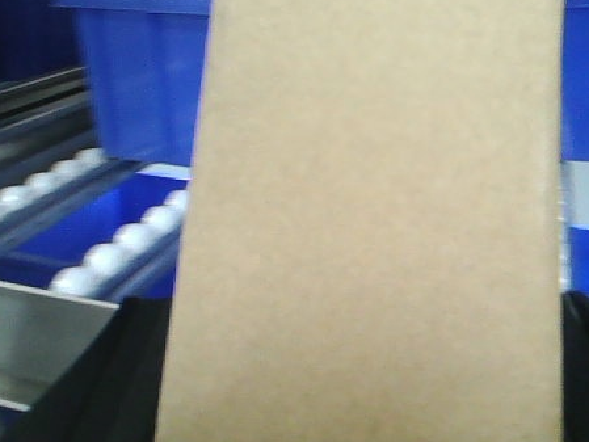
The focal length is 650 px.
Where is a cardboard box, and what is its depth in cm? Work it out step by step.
Pixel: (370, 196)
Edge pixels: (191, 181), (559, 182)
Span in the image = √((559 − 191)² + (182 − 181)²) = 368 px
Actual span ≈ 4.7 cm
Distance = focal length × actual span ÷ span in the image = 650 × 4.7 ÷ 368 = 8.3 cm
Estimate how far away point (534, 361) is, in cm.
7.7
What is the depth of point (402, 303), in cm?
8.0
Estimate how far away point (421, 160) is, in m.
0.082
